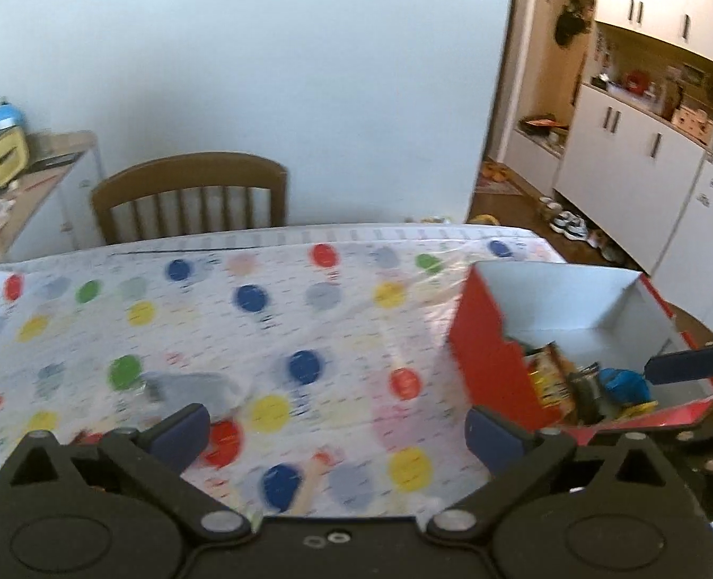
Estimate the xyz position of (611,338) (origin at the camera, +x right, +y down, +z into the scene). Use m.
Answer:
(0.371, 0.065, 0.484)

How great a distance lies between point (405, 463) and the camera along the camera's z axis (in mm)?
330

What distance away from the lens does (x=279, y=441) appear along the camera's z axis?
337 mm

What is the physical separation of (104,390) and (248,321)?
18.8 cm

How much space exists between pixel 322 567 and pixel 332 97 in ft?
3.93

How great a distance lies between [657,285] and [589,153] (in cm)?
90.0

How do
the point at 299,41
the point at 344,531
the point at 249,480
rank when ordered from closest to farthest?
the point at 344,531 → the point at 249,480 → the point at 299,41

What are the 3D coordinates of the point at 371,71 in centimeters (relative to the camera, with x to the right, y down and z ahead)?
(5.0, -64.8, 104.7)

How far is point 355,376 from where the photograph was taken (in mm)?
405

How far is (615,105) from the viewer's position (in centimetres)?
174.1

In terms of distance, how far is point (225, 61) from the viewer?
922 millimetres

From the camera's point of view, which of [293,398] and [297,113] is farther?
[297,113]

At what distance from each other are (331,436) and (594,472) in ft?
0.98

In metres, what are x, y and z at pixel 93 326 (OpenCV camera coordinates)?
(-0.330, 0.042, 0.416)

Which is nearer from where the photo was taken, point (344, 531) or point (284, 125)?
point (344, 531)

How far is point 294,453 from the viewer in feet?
1.08

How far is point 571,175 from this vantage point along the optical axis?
2231mm

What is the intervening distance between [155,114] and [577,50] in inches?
112.02

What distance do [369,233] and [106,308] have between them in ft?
1.33

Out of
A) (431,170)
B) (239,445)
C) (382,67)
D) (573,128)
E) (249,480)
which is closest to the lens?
(249,480)

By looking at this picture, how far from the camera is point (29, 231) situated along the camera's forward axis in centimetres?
58.9

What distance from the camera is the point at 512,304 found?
0.45 meters

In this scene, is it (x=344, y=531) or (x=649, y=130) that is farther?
(x=649, y=130)
